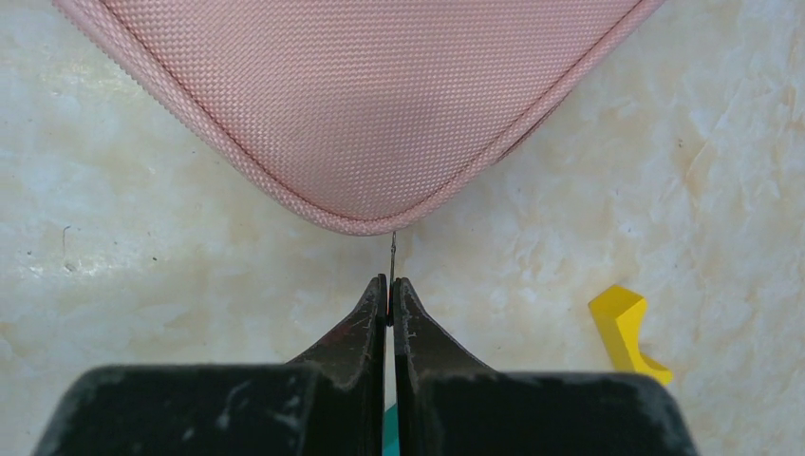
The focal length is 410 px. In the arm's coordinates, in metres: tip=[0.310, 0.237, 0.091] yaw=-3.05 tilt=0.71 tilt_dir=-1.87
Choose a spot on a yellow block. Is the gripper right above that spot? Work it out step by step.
Yellow block: at (619, 308)
Where the gripper would land: (349, 238)
Gap right in the picture ≈ 0.167 m
Gap up in the picture ≈ -0.051 m
Picture right, in the arm's axes = (cos(yaw), sin(yaw)) = (cos(-3.05), sin(-3.05)) = (-0.996, -0.091)
Picture up, in the arm's axes = (-sin(yaw), cos(yaw)) = (0.091, -0.996)
Move = gap right * picture right + gap up * picture up = 0.167 * (-0.996, -0.091) + (-0.051) * (0.091, -0.996) = (-0.171, 0.036) m
Target = tip + move = (0.310, 0.237) + (-0.171, 0.036) = (0.139, 0.273) m
Length of the move = sqrt((-0.171)^2 + 0.036^2) = 0.175 m
Lined up (within 0.02 m)? 0.175 >= 0.02, so no
